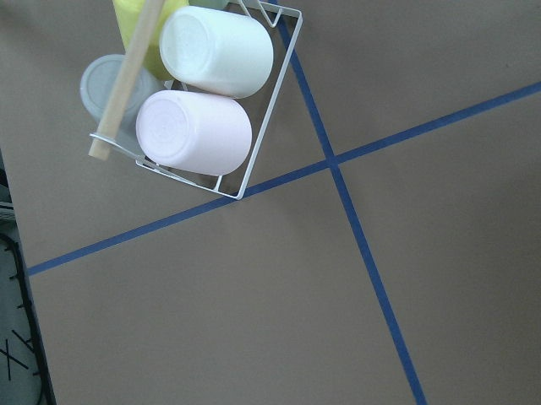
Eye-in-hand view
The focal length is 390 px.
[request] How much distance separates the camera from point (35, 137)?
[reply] 51.0 cm
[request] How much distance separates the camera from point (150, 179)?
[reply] 47.2 cm
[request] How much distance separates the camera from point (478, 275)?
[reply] 39.1 cm
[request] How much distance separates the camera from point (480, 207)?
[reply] 39.8 cm
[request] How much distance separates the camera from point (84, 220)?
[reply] 48.1 cm
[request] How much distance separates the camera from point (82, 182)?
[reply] 48.8 cm
